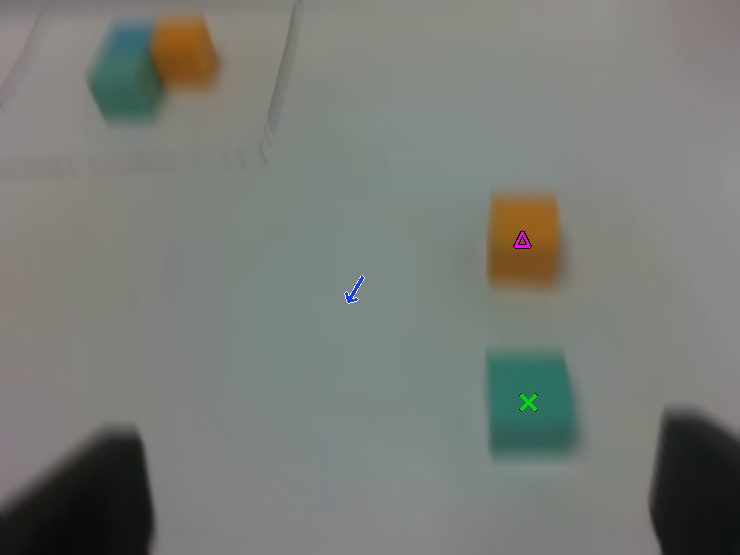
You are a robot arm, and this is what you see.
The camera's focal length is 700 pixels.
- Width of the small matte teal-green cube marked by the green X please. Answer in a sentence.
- The small matte teal-green cube marked by the green X measures 4.1 cm across.
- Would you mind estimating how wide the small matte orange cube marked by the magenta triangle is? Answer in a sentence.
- To grasp the small matte orange cube marked by the magenta triangle, the gripper must open about 4.0 cm.
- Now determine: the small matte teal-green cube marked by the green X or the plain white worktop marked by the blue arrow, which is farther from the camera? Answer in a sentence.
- Between the small matte teal-green cube marked by the green X and the plain white worktop marked by the blue arrow, the more distant from the lens is the plain white worktop.
